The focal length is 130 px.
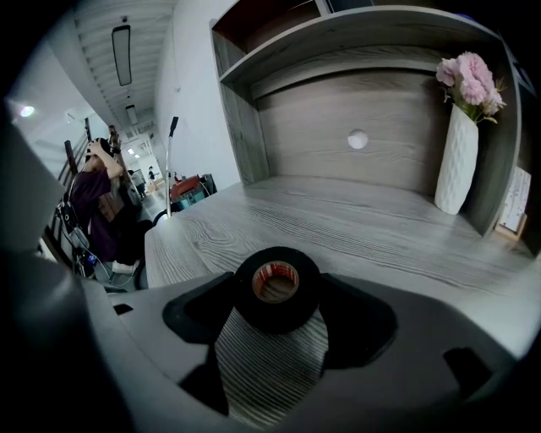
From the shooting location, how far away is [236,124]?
330mm

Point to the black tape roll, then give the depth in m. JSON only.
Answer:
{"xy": [276, 286], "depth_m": 0.111}

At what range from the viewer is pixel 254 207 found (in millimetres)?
269

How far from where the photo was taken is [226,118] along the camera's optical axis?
12.00 inches

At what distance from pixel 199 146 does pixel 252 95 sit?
0.879 m

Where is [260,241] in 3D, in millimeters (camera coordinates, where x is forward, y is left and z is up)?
(177, 19, -41)

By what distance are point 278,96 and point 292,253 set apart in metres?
0.437

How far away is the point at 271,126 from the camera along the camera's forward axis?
38.2cm

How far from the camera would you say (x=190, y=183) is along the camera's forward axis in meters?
0.940

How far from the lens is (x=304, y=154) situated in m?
0.369

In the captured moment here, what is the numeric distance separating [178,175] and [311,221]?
9.253 feet

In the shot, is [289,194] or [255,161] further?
[255,161]

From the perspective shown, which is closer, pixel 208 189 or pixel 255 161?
pixel 255 161

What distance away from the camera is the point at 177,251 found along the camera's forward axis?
182 mm

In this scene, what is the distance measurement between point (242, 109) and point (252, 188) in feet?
0.832

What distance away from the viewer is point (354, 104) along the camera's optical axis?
0.216 m

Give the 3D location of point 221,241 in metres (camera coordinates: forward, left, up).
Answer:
(0.190, 0.083, -0.046)

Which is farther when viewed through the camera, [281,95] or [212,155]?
[212,155]
